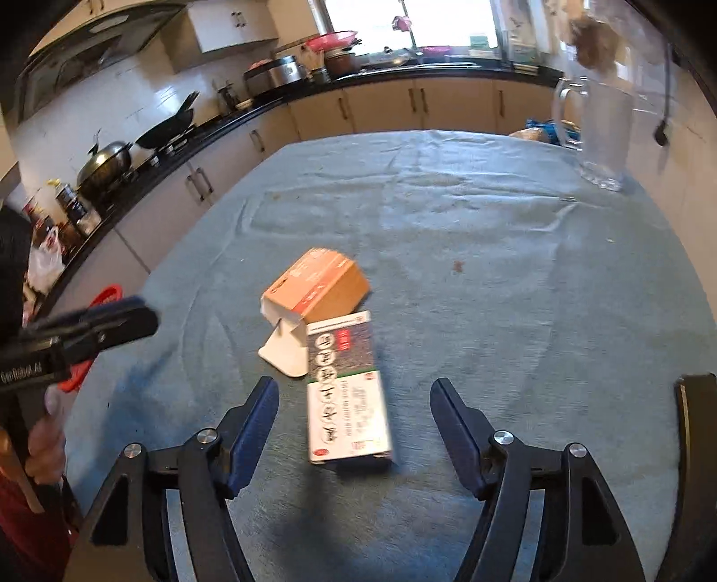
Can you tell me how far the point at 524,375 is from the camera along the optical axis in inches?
5.58

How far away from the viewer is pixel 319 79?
106.4 cm

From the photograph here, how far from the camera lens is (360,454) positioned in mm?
102

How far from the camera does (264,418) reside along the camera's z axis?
0.097 metres

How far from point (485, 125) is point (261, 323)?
1.336 meters

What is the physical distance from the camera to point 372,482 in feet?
0.417

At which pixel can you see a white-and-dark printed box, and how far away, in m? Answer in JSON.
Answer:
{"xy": [345, 390], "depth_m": 0.123}

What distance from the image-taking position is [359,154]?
15.40 inches

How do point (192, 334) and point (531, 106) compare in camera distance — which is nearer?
point (192, 334)

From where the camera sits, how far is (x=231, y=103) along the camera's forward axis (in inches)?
47.70

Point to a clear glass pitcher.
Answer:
[601, 134]

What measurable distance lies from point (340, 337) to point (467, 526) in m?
0.125

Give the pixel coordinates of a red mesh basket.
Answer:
(105,298)

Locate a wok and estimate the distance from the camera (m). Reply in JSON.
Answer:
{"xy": [168, 128], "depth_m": 0.788}

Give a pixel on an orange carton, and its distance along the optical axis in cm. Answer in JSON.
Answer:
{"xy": [318, 282], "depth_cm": 17.1}

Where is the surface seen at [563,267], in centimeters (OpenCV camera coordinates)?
(17.7, -3.5, 17.9)

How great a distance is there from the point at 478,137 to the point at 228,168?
1034 millimetres

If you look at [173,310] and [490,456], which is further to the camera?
[173,310]

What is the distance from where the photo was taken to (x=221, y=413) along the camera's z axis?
17.1 centimetres

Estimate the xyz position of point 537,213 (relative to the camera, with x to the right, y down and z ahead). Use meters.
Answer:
(0.189, -0.099, 0.224)

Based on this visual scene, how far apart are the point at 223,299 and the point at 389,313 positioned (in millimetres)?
159

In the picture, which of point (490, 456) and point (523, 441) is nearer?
point (490, 456)
